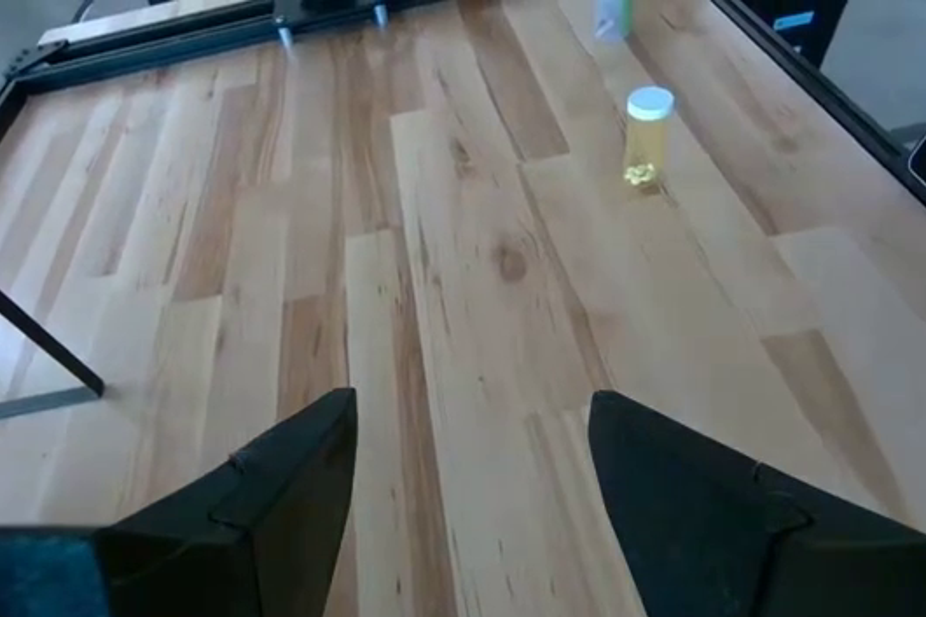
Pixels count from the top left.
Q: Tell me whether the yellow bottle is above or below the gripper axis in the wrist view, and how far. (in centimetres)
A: Just 6.3 centimeters up.
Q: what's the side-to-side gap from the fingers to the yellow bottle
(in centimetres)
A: Around 12.3 centimeters right.
